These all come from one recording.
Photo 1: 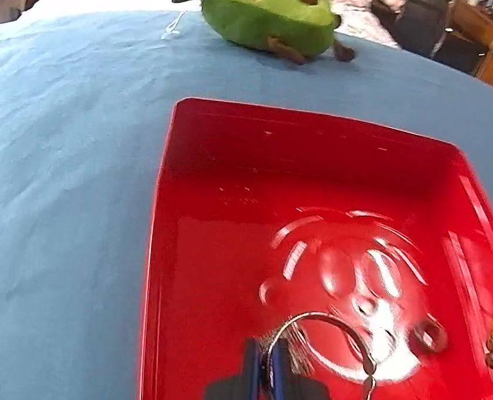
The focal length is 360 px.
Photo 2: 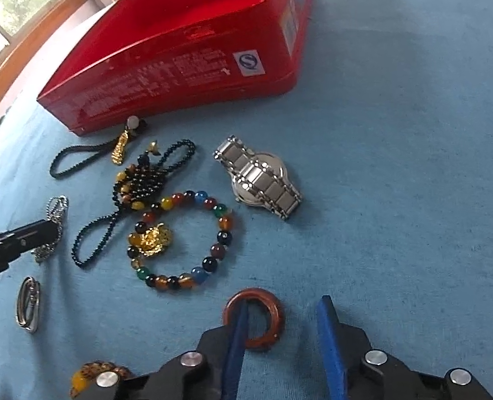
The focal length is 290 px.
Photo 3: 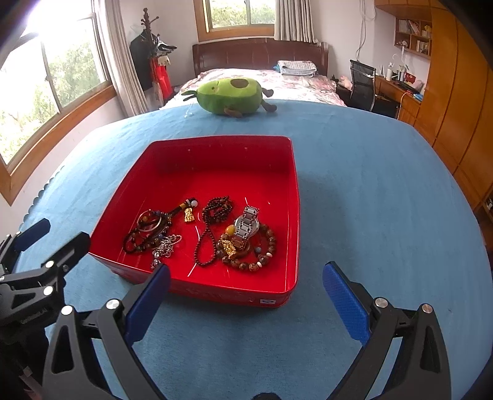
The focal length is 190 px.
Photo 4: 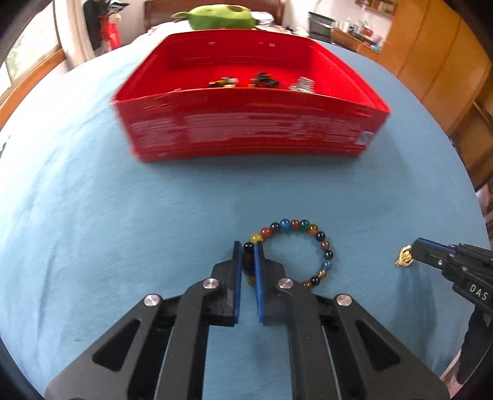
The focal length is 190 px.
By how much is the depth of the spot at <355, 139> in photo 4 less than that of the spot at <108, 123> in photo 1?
165 millimetres.
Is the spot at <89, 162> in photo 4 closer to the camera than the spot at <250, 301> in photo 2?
No.
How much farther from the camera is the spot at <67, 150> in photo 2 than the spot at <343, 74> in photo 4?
86 millimetres.
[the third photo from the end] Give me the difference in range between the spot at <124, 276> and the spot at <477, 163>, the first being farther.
49 millimetres.
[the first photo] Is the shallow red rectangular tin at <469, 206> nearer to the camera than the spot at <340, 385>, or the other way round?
The spot at <340, 385>.
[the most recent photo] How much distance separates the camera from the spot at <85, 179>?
142 millimetres.
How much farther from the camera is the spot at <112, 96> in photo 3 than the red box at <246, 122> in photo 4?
1149 millimetres.
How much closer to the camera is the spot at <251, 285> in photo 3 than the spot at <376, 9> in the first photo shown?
1916 millimetres.
